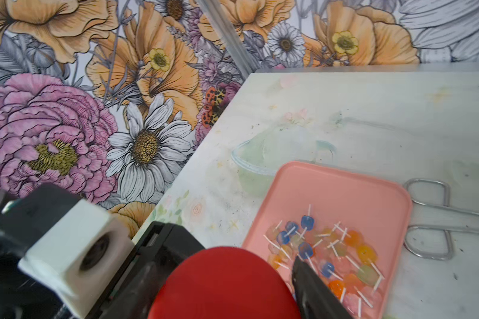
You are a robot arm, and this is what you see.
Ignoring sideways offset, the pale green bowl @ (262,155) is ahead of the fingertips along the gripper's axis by 0.388 m.
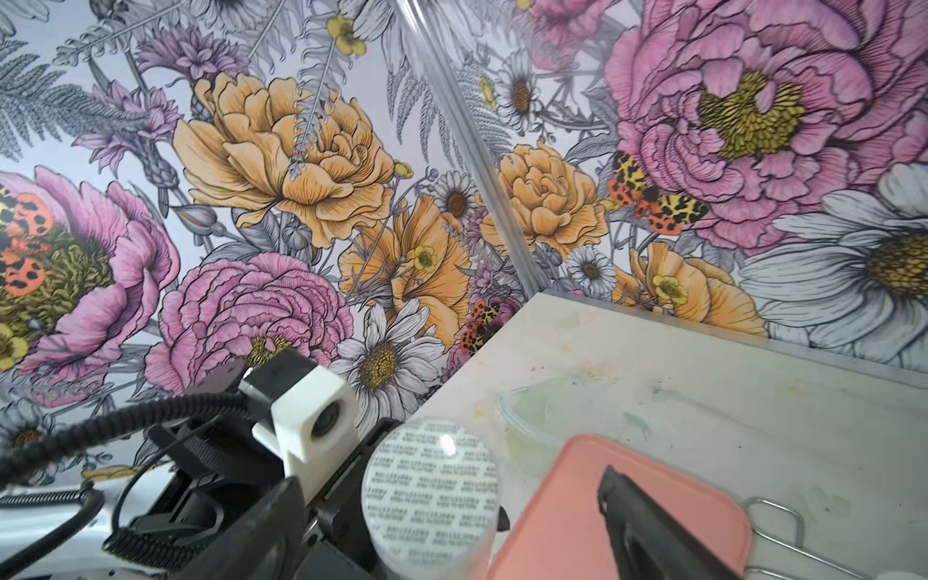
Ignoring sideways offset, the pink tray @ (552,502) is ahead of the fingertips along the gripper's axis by 0.230 m.
